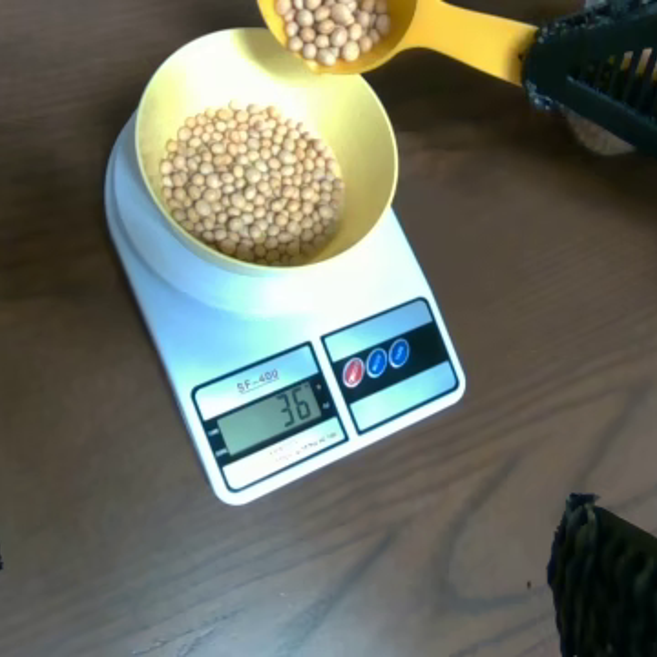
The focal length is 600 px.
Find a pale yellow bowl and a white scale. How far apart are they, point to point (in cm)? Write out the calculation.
Pale yellow bowl: at (230, 66), depth ≈ 28.5 cm
White scale: at (307, 354), depth ≈ 30.7 cm
Gap in the image plane ≈ 14.5 cm
Depth gap = 30.7 - 28.5 = 2.2 cm
Straight-line distance = √(gap in the image plane² + depth gap²) = √(14.5² + 2.2²) = 14.7 cm
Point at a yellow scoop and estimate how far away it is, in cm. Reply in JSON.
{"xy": [482, 39], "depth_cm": 20.3}
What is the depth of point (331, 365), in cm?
31.0
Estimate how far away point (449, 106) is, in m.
0.395
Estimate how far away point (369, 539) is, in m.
0.313
